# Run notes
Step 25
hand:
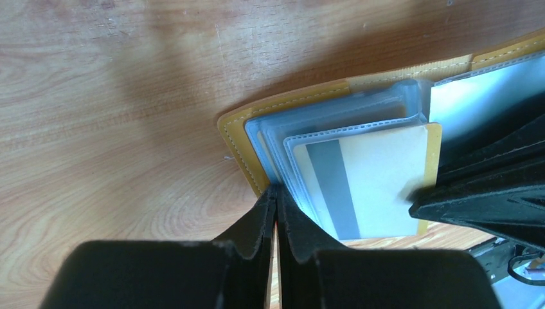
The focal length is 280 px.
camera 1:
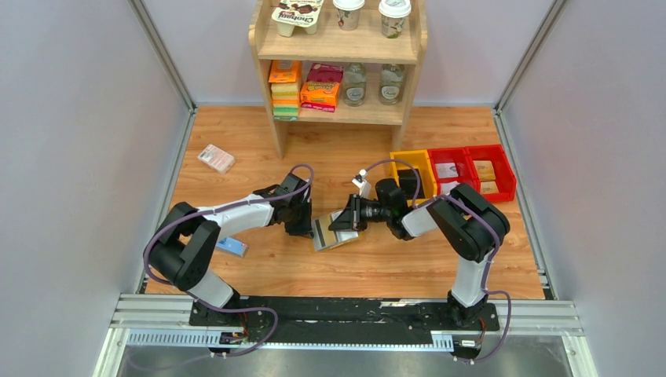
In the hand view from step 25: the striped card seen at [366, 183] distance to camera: 12.2 cm
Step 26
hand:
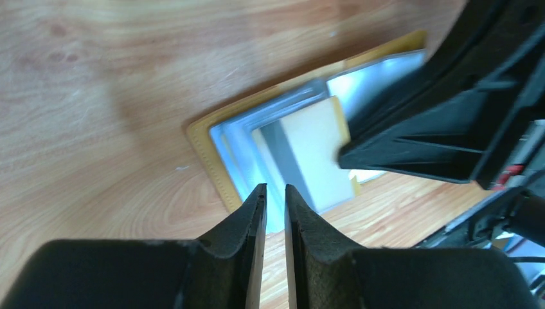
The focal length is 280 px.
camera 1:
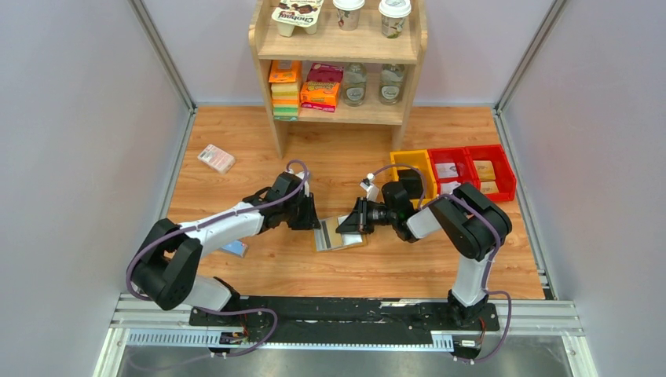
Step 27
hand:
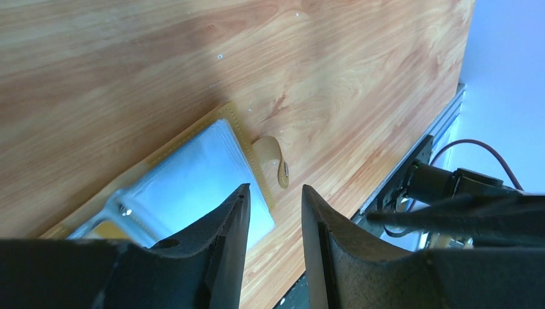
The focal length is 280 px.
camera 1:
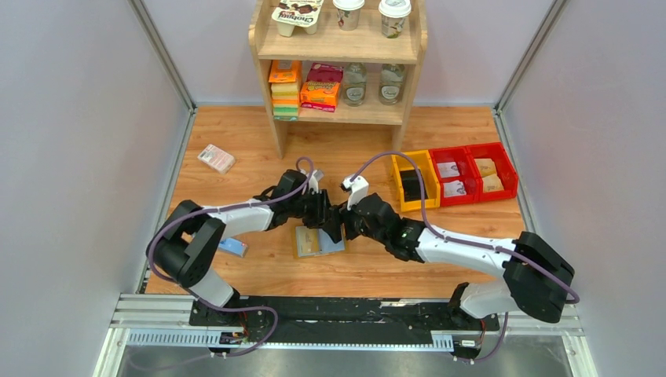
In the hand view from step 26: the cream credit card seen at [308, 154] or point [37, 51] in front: Point [37, 51]
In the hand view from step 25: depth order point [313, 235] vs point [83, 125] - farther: Point [83, 125]
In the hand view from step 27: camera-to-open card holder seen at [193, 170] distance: 14.9 cm
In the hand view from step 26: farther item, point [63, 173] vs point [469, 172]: Point [469, 172]
